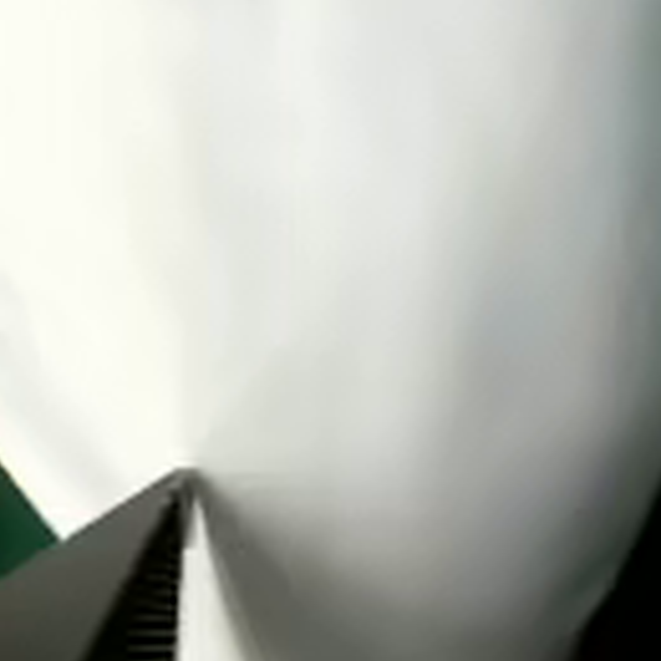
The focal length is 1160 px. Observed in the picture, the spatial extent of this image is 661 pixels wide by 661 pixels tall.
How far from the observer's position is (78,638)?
116 mm

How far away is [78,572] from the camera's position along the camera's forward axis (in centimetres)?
12.9

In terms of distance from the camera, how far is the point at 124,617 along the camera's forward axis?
0.431 feet

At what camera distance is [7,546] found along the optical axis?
449 millimetres
